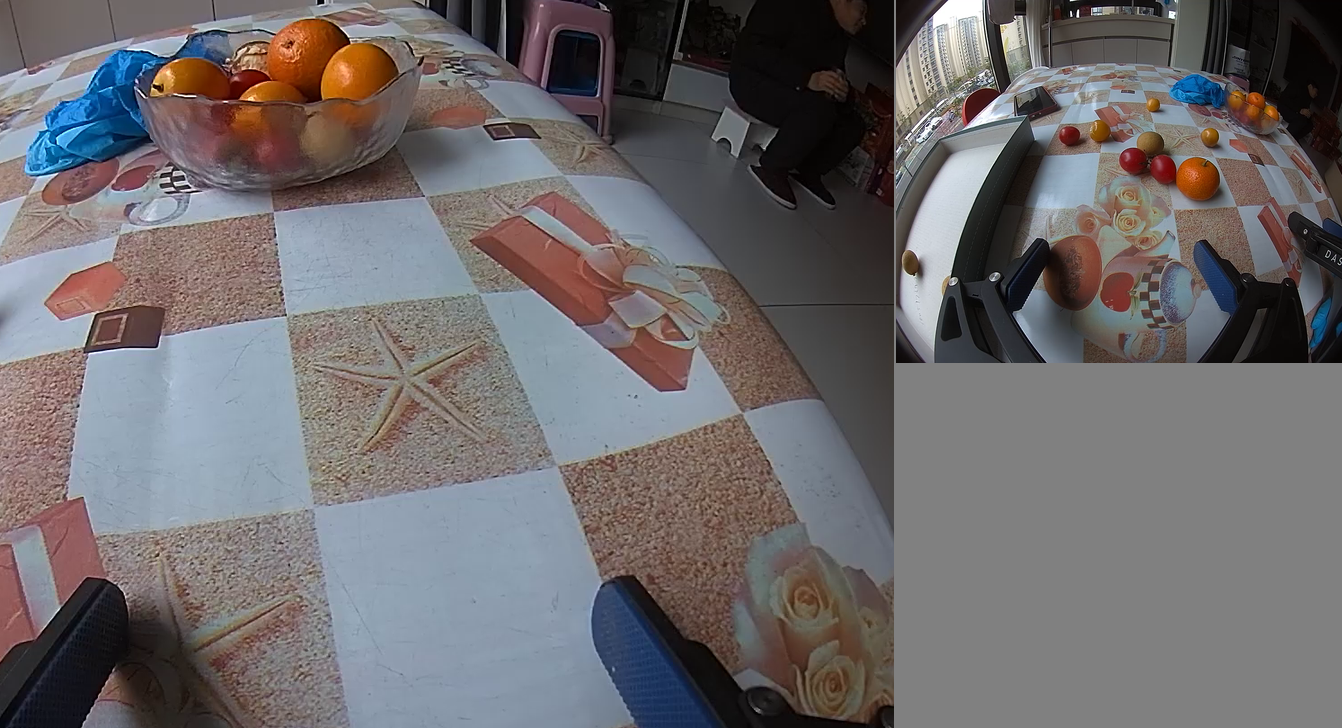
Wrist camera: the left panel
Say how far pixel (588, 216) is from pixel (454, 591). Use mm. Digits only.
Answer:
165
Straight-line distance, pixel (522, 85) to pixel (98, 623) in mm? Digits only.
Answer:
365
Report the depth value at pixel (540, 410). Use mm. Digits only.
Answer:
155
